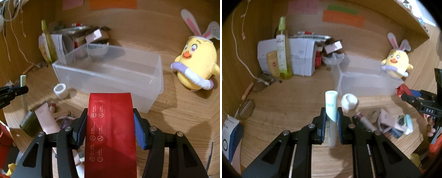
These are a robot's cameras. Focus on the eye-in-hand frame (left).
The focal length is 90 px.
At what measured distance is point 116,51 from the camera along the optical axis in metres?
0.284

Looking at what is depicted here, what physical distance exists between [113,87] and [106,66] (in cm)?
17.6

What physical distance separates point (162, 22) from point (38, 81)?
0.517 metres

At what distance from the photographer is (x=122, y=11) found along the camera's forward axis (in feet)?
0.890

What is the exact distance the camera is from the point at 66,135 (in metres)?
0.066

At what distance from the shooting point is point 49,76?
1.009ft

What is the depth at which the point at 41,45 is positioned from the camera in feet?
1.040

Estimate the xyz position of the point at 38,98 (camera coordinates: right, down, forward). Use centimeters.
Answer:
(-21.9, 3.1, 22.5)

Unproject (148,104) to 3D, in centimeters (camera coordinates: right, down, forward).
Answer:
(7.4, 3.1, 16.9)

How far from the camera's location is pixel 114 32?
34.8 cm

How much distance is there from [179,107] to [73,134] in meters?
0.244

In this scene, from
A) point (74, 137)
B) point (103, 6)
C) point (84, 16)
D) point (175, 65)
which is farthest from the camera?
point (84, 16)

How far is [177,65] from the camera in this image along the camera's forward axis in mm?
212

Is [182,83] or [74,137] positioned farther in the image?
[182,83]

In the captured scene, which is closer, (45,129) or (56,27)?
(45,129)

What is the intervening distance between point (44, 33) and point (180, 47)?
546 millimetres

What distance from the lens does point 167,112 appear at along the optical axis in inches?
7.29

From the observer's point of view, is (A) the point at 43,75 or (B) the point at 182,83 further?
(A) the point at 43,75

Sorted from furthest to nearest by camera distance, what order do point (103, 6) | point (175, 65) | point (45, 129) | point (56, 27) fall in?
point (56, 27)
point (103, 6)
point (175, 65)
point (45, 129)

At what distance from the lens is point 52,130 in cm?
12.3

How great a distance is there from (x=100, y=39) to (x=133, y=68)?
0.178m

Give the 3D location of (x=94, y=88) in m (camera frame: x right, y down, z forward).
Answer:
(-0.033, -0.001, 0.206)

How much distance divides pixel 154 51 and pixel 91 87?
0.298 m
